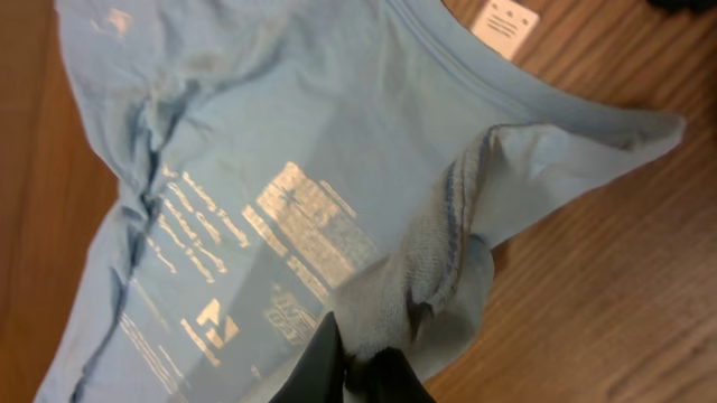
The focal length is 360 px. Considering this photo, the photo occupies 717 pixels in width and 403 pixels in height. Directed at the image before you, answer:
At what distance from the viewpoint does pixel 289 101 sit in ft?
0.818

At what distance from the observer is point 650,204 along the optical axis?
173 millimetres

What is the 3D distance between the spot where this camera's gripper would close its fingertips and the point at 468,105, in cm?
15.0

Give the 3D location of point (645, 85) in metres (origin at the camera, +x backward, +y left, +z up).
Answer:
(-0.165, -0.133, 0.053)

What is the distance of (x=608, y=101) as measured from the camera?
17.2 cm

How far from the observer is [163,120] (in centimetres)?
28.9

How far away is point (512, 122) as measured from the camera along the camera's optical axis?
191 millimetres

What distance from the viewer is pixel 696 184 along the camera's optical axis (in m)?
0.164

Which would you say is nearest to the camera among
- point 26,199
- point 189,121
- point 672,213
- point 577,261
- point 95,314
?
point 672,213

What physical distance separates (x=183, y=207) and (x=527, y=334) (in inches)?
11.02

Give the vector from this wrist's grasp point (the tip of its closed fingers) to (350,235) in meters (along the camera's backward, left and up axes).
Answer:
(-0.156, 0.003, 0.010)

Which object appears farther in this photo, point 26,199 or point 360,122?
point 26,199

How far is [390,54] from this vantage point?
8.39 inches

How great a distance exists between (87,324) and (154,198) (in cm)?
22.9

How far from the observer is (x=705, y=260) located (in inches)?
6.60

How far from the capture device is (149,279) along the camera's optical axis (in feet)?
1.188

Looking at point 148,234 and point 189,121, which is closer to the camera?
point 189,121

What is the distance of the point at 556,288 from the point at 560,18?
13.9cm

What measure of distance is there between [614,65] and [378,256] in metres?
0.165

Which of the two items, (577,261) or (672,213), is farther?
(577,261)

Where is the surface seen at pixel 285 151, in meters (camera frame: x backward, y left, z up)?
(-0.260, 0.050, 0.035)

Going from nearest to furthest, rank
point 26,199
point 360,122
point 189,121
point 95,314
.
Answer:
point 360,122 < point 189,121 < point 95,314 < point 26,199

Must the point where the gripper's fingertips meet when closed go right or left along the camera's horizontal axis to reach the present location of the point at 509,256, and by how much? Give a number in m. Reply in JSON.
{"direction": "right", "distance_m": 0.088}

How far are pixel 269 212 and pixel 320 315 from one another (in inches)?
3.45

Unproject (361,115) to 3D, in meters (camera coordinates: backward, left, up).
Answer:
(-0.229, -0.004, 0.053)

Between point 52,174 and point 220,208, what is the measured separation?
26.7 cm

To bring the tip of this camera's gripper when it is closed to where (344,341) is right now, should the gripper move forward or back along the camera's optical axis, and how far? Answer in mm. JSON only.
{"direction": "back", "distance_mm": 17}
